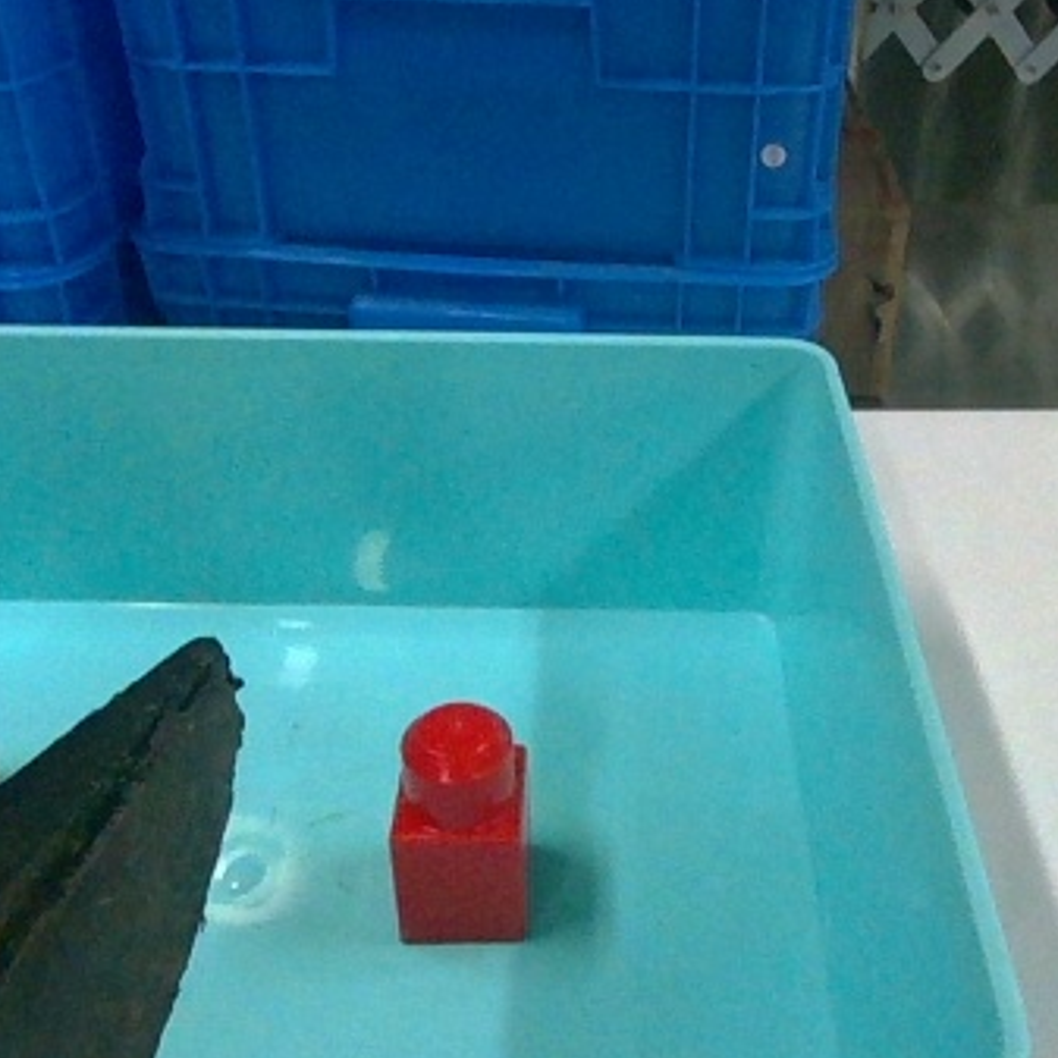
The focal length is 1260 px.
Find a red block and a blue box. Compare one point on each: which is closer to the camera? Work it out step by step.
Red block: pixel (459, 805), depth: about 28.5 cm
Blue box: pixel (390, 64), depth: about 51.7 cm
Compare the depths: 28.5 < 51.7
Closer: red block
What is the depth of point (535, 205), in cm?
54.7
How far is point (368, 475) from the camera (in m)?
0.396
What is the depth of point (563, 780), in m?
0.355
